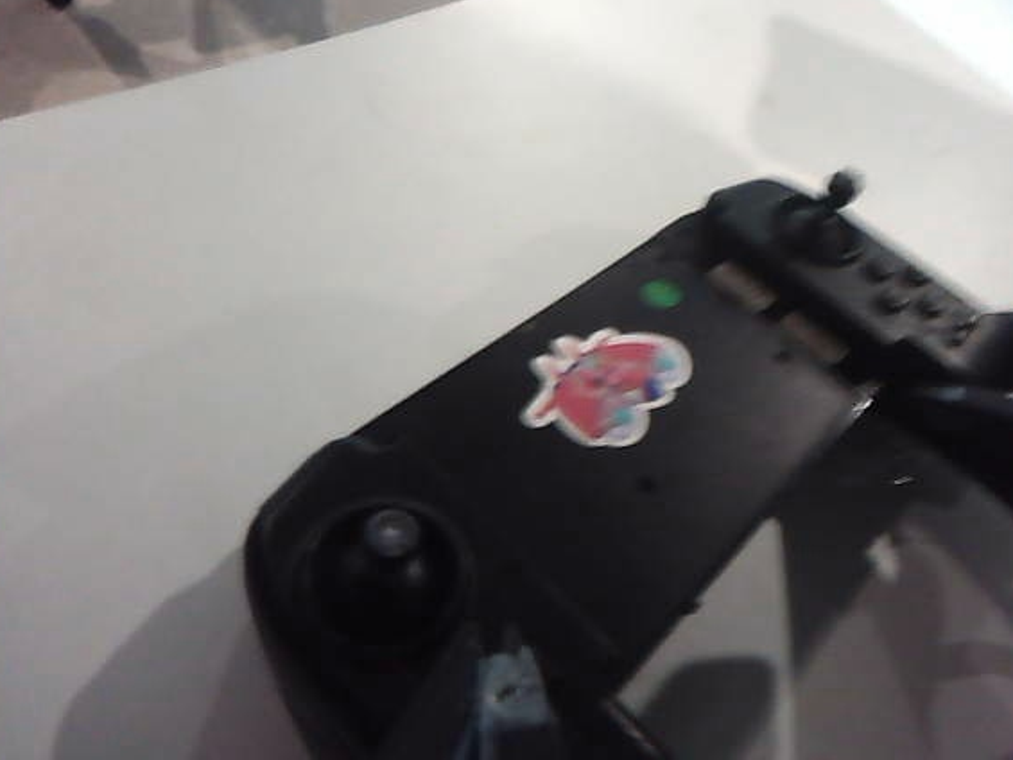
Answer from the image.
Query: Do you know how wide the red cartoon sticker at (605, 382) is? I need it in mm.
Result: 37 millimetres
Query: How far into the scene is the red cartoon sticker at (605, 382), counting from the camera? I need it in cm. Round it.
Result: 22 centimetres
